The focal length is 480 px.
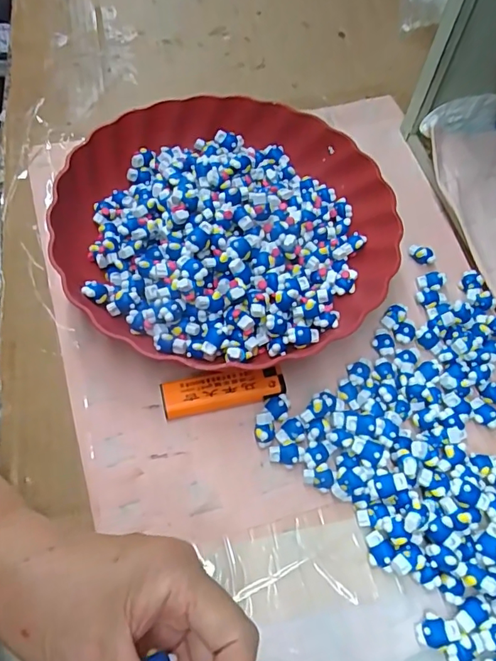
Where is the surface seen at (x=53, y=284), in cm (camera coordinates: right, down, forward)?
(-14.5, -3.4, 36.0)

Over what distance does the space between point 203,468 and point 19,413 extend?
0.125 metres

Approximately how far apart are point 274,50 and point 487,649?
1.962 ft

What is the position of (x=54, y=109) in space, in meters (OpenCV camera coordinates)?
(-0.188, -0.215, 0.471)

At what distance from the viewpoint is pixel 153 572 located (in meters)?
0.200

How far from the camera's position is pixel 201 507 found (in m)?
0.288

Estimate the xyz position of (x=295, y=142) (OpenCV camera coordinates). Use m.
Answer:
(0.041, -0.162, 0.417)

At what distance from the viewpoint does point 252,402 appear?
32.1cm

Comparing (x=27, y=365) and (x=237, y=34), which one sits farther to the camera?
(x=237, y=34)

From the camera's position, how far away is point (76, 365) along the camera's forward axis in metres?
0.332

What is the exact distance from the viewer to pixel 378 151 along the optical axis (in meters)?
0.479

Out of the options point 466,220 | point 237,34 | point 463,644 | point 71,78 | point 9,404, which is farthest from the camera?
point 237,34

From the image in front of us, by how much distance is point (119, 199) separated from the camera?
0.385 m

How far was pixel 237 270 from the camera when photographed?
32.7 centimetres

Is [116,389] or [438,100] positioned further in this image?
[438,100]

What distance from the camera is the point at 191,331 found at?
0.325m

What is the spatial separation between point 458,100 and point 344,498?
1.203 ft

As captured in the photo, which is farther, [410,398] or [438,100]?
[438,100]

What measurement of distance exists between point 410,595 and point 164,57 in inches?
21.04

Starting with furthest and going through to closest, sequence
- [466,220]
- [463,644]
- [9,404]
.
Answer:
[466,220]
[9,404]
[463,644]

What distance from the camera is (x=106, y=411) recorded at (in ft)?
1.040

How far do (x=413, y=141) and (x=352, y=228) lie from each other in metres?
0.147

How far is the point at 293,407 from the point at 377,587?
114 mm
